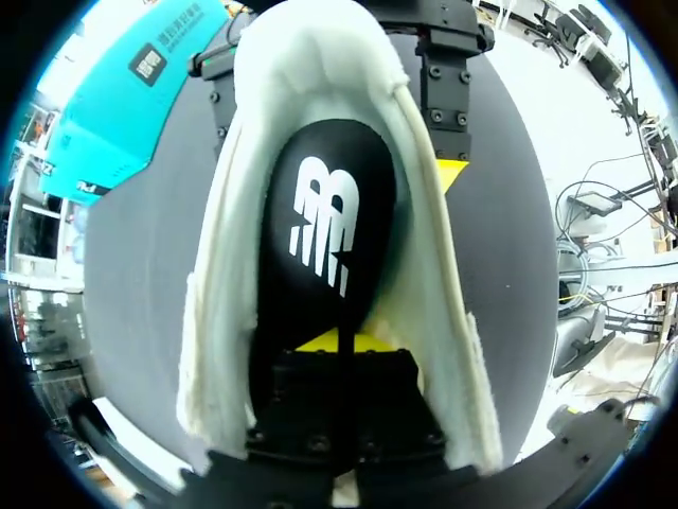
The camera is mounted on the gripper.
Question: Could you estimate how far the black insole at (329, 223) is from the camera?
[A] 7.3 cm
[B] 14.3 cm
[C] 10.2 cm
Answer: C

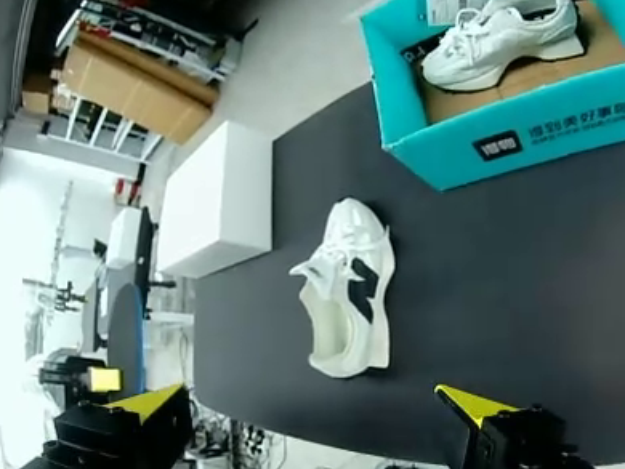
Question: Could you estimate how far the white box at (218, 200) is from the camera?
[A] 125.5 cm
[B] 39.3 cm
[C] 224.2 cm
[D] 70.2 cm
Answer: D

